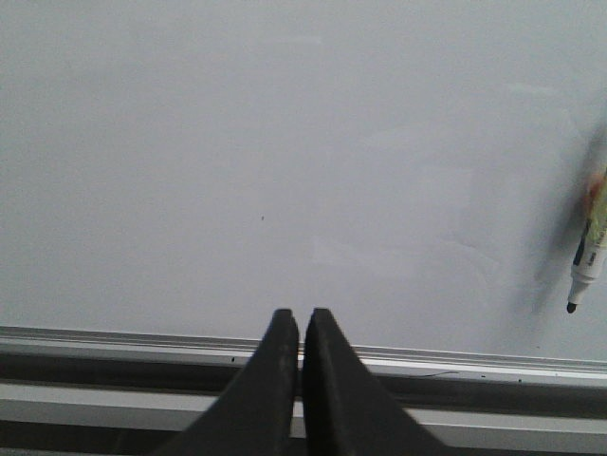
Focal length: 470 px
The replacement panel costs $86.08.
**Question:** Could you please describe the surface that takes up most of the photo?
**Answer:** It is a smooth, plain, whitish-grey panel with a metallic-looking ledge along its lower edge.

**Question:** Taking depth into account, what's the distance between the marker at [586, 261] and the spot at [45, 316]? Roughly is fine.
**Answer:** 32 cm

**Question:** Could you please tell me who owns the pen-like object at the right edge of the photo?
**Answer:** I'm sorry, but I can't tell from the photo who owns it.

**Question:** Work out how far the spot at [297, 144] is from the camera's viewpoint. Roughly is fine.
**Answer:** 26 cm

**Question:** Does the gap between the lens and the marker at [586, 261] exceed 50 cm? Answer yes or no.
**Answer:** No

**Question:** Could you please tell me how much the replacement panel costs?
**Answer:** The replacement panel costs $86.08.

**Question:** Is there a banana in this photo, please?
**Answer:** No, there is no banana in the photo.

